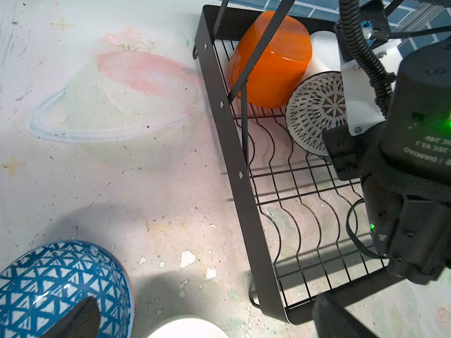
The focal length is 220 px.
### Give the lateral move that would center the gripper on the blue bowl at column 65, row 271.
The lateral offset of the blue bowl at column 65, row 271 from the gripper fingertips is 5.3in left.

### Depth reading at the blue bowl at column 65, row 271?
In camera coordinates, the blue bowl at column 65, row 271 has a depth of 8.4in.

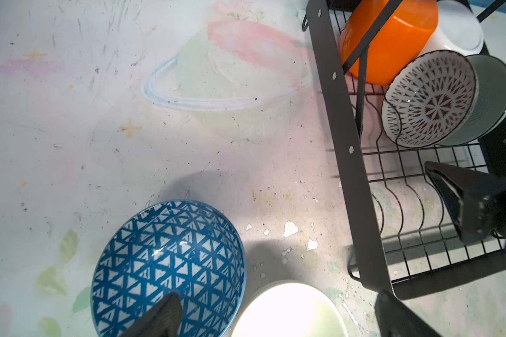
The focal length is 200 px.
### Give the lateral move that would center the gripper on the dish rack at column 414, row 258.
The lateral offset of the dish rack at column 414, row 258 from the gripper fingertips is 7.8in right.

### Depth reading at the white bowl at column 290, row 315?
In camera coordinates, the white bowl at column 290, row 315 has a depth of 9.4in.

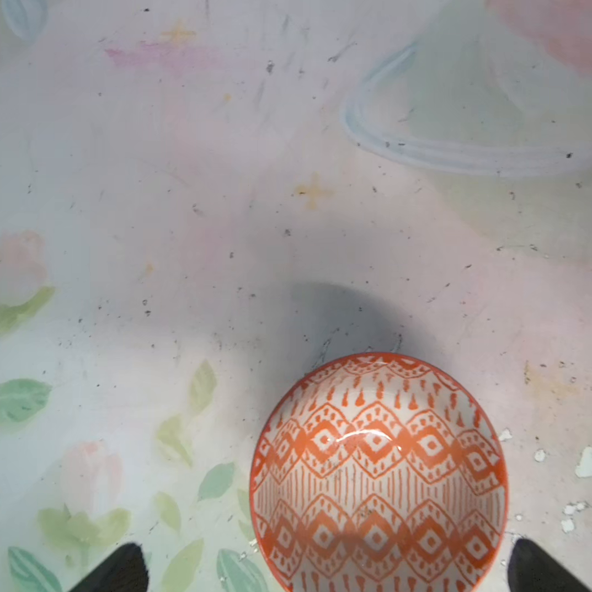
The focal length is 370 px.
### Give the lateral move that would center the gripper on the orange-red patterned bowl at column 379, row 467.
The lateral offset of the orange-red patterned bowl at column 379, row 467 from the gripper fingertips is 1.1in right.

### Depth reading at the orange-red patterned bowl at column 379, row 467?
In camera coordinates, the orange-red patterned bowl at column 379, row 467 has a depth of 7.7in.

